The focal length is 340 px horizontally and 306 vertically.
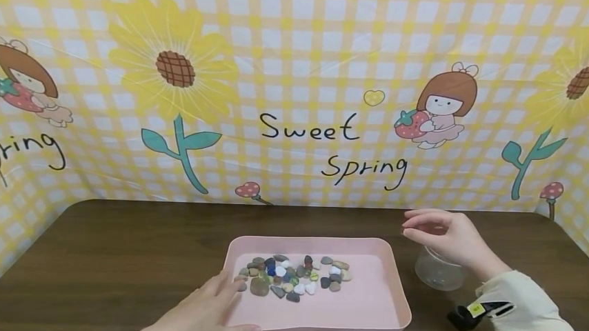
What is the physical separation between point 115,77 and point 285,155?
28.5 cm

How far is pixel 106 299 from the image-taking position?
0.50 m

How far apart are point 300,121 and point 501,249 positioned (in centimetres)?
45.6

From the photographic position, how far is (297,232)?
0.65m

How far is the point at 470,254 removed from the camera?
0.39 m

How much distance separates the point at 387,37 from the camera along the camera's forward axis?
46.0 centimetres

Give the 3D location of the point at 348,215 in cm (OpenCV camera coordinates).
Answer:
(11.3, 11.6, 69.4)

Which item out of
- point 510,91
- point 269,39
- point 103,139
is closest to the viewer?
point 269,39

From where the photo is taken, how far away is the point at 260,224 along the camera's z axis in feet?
2.19

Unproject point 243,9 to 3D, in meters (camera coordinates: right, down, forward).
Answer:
(-0.061, -0.211, 0.440)

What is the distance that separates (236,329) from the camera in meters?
0.39

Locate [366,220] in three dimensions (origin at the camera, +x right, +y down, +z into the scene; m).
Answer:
(0.150, 0.127, 0.682)

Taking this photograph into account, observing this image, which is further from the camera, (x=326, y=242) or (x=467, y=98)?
(x=326, y=242)

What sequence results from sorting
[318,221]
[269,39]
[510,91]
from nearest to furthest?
[269,39] < [510,91] < [318,221]

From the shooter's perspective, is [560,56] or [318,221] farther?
[318,221]

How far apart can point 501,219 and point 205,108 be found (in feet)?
2.11

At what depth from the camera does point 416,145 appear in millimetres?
583

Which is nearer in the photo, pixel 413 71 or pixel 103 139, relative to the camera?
pixel 413 71

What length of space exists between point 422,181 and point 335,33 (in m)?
0.35

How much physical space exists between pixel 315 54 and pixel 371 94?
10.7 cm

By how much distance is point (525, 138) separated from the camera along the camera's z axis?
0.58 m

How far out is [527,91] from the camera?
51.8cm

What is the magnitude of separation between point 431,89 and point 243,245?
41.8 centimetres
